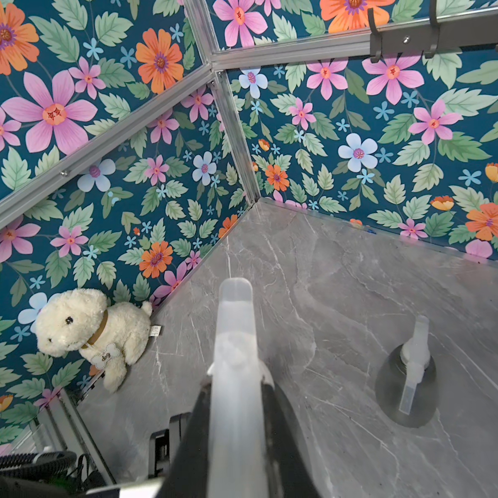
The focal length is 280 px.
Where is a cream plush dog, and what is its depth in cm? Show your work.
Pixel: (75, 322)
Endpoints: (49, 300), (141, 354)
Size in the image = sqrt((141 - 49)^2 + (354 - 300)^2) = 107 px
Physical size ≈ 22.6 cm
Distance = focal length * physical size / size in the image = 280 * 22.6 / 107 = 59.1 cm
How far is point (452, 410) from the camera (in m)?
0.421
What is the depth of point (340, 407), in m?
0.469
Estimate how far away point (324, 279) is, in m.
0.639
